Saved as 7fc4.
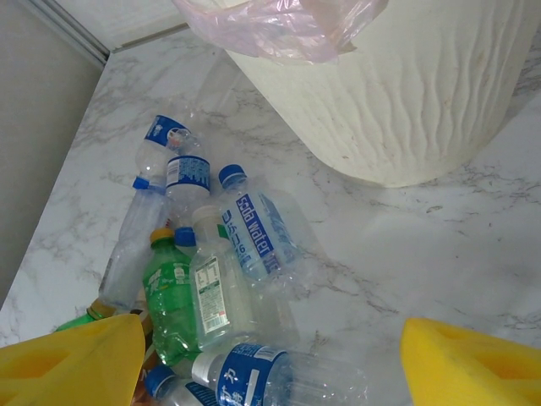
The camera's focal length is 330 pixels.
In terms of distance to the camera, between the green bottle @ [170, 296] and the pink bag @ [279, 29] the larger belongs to the green bottle.
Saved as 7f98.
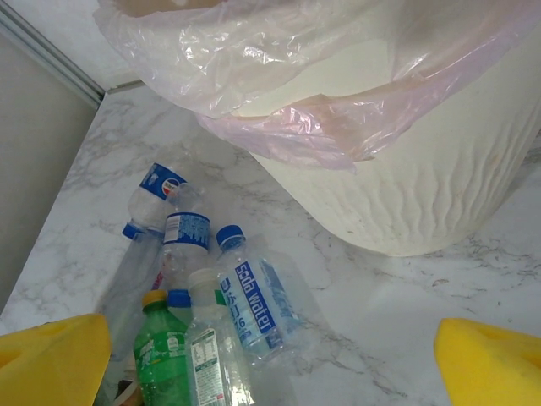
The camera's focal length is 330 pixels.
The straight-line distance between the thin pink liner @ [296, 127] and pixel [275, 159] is 0.039 m.
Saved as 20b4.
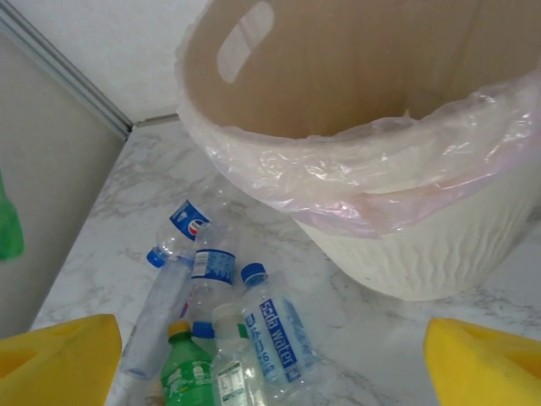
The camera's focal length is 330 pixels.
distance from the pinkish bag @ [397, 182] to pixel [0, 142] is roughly 0.774 m
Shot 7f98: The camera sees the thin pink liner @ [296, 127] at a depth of 0.142 m.
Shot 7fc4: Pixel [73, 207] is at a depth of 0.603 m.
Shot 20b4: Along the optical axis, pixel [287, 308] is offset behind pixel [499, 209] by 0.174 m.
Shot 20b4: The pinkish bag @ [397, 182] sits 0.146 m from the camera.
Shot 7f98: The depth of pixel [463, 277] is 0.310 m.
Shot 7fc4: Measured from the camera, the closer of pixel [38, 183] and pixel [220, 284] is pixel [220, 284].
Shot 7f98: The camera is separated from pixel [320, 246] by 0.383 m.
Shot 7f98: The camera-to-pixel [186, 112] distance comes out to 0.609 m.
